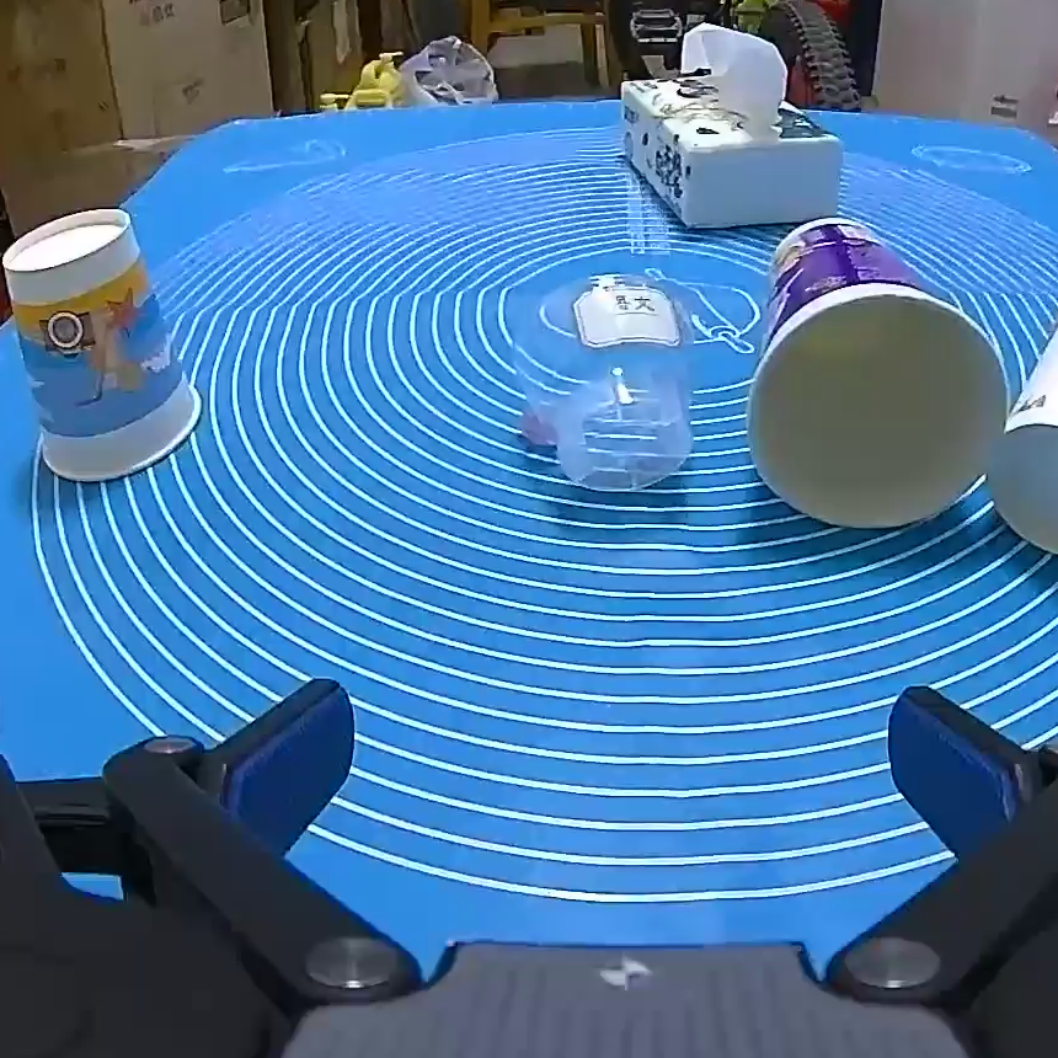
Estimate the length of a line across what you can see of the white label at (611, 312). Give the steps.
True span ~ 3.3 cm
Endpoints: (573, 314), (675, 311)
Span in the image = sqrt((675 - 573)**2 + (314 - 311)**2) = 102 px
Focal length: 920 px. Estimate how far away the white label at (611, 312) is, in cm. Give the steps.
Distance = focal length * true span / span in the image = 920 * 3.3 / 102 = 29.8 cm
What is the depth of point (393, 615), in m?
0.258
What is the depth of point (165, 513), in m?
0.289
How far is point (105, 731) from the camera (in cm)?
21.8
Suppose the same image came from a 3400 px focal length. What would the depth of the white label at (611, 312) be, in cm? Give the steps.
Distance = focal length * true span / span in the image = 3400 * 3.3 / 102 = 110.0 cm
